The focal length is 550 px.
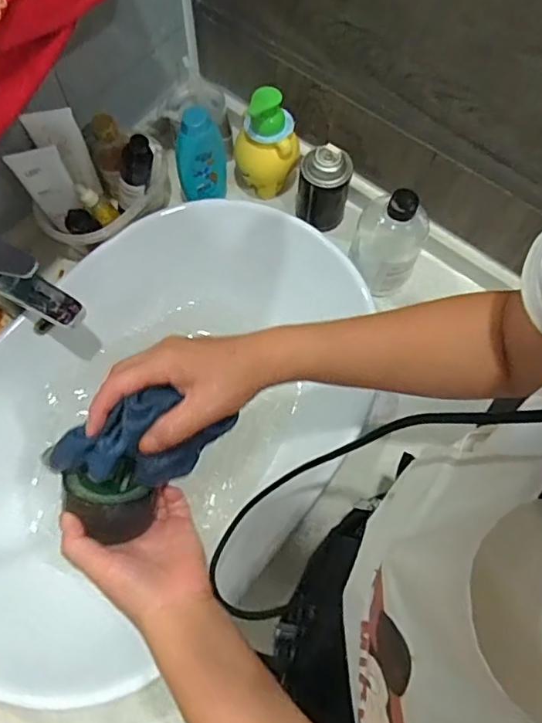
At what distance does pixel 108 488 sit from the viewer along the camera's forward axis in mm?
437

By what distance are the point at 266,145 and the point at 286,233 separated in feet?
0.369

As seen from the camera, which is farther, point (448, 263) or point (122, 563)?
point (448, 263)

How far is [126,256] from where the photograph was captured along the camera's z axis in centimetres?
67.2

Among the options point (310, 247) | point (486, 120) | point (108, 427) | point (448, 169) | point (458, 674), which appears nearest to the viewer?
point (458, 674)

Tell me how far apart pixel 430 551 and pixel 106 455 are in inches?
8.72

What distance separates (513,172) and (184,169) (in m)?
0.375

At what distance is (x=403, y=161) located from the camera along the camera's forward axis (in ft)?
2.143

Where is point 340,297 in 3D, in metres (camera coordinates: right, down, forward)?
(0.087, -0.084, 0.701)

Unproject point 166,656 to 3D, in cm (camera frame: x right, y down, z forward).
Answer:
(-6.9, 18.9, 37.6)

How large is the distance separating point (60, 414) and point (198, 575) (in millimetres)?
351

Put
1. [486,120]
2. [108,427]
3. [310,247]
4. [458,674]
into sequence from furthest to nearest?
[310,247]
[486,120]
[108,427]
[458,674]

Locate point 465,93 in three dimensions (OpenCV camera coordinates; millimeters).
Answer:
(188, -260, 515)

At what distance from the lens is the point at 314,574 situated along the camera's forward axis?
49.9 centimetres

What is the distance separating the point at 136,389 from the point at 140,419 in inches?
0.83

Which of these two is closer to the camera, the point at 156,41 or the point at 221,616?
the point at 221,616

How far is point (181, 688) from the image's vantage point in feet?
1.188

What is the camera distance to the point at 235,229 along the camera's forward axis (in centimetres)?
66.8

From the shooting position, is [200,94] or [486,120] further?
[200,94]

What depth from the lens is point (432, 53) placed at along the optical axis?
19.85 inches

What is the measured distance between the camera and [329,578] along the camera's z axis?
488mm

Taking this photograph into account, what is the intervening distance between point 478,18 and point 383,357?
31.1cm

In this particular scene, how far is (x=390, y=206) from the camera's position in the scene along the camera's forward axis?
0.581m
